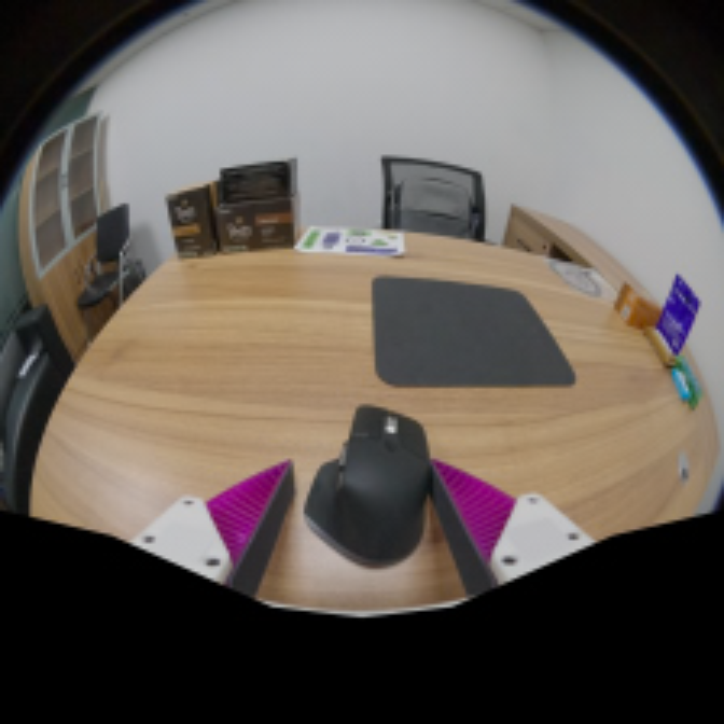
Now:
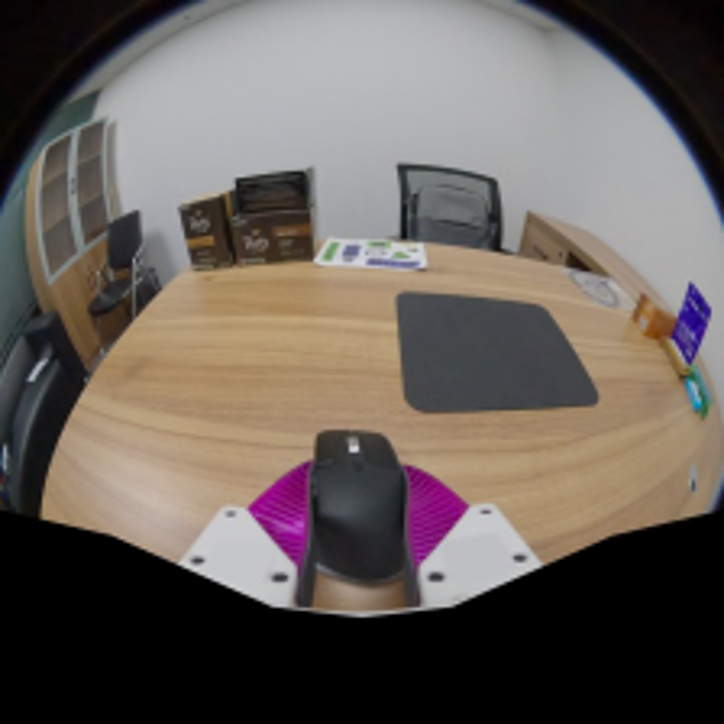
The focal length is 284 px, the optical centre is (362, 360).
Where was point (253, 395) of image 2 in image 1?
[231, 371]
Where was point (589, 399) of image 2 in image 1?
[566, 380]
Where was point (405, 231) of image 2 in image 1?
[388, 221]
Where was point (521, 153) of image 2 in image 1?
[508, 148]
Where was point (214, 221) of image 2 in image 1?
[200, 210]
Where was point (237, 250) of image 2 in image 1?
[221, 238]
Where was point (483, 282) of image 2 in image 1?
[460, 269]
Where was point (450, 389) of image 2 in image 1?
[422, 365]
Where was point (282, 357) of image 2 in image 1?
[260, 336]
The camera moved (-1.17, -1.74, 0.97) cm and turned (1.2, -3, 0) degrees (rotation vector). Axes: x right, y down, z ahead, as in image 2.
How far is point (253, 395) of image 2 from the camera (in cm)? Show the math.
Same point in image 1: (231, 371)
Lens distortion: too large to triangulate
Estimated depth ≈ 26.2 cm
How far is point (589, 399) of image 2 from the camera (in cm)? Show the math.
Same point in image 1: (566, 380)
Lens distortion: too large to triangulate
Estimated depth ≈ 25.3 cm
